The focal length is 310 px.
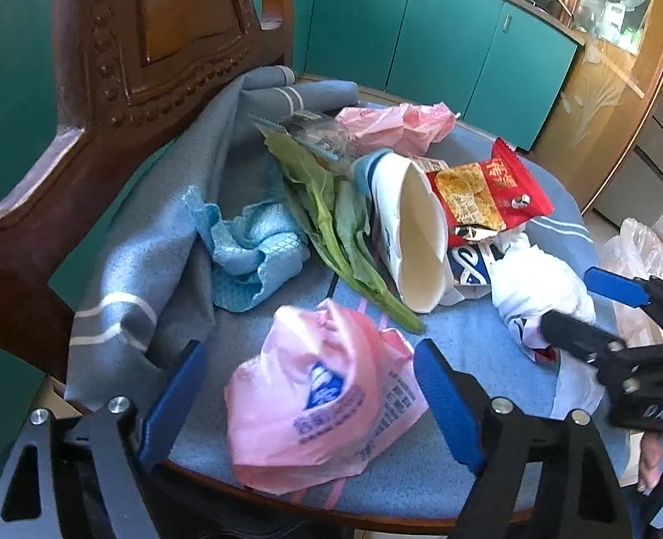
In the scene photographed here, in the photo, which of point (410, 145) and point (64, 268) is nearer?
point (64, 268)

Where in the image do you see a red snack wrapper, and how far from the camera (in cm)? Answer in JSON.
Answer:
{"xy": [491, 192], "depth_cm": 17.9}

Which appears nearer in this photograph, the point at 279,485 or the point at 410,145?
the point at 279,485

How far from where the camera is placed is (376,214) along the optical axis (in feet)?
0.526

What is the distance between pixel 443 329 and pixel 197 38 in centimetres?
24.6

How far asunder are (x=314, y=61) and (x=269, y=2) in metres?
1.269

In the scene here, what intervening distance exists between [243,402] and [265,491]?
4.5 centimetres

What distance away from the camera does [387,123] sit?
0.212 meters

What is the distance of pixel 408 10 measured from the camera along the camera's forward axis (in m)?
0.958

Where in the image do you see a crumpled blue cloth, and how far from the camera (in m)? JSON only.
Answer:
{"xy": [252, 252], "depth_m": 0.148}

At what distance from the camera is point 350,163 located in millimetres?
181

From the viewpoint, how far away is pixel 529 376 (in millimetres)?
159

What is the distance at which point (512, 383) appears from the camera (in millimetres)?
155

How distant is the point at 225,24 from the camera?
0.550 feet

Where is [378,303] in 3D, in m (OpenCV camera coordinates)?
(0.025, 0.018, 0.160)

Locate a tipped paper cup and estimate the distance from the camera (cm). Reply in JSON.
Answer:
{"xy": [411, 232], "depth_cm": 13.8}

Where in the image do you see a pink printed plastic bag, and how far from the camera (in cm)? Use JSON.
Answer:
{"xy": [322, 401], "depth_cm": 9.5}

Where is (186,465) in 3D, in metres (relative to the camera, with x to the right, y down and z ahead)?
(-0.062, 0.087, 0.103)

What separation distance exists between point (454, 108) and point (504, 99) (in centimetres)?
28.0

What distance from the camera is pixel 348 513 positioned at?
0.339ft

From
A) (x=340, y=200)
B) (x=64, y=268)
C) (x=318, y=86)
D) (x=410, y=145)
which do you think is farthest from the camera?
(x=318, y=86)
